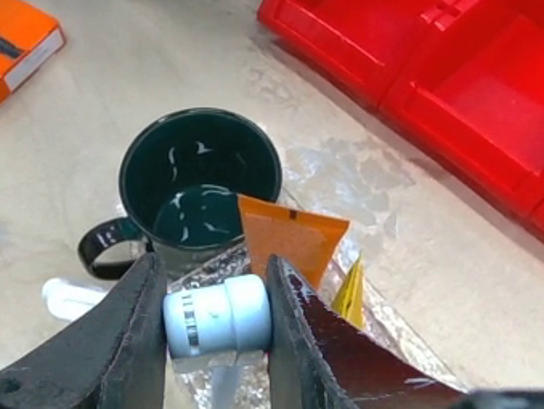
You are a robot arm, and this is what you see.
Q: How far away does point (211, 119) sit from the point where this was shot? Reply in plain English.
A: The camera is 36.2 centimeters from point (211, 119).
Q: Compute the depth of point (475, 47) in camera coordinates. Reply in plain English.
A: 48.5 centimeters from the camera.
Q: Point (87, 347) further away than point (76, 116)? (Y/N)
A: N
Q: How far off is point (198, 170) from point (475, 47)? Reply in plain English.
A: Close to 23.7 centimeters.
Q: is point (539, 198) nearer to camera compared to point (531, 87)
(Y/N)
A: Y
